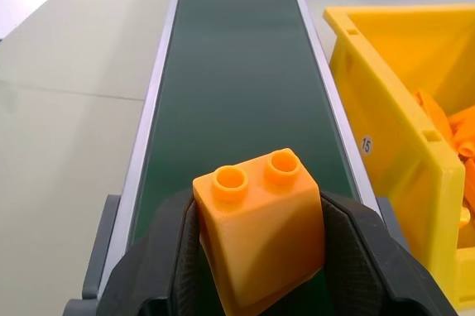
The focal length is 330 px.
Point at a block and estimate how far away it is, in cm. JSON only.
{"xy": [259, 230], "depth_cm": 8.4}
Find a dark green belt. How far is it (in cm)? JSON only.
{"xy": [232, 72], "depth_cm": 16.8}
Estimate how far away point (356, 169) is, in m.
0.13
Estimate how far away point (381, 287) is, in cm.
6.1
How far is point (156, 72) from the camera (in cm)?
16.5
